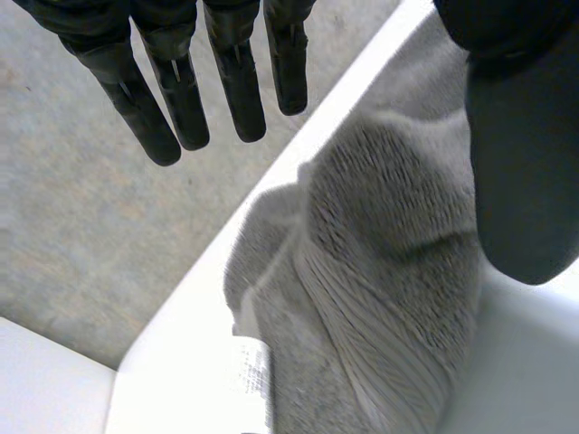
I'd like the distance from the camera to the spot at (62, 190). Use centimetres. 57.8
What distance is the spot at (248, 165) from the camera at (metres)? 0.676
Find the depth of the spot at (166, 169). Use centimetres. 62.6
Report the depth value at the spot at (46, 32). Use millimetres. 532
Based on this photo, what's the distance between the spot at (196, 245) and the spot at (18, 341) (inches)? 12.1
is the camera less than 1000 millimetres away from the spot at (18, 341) Yes
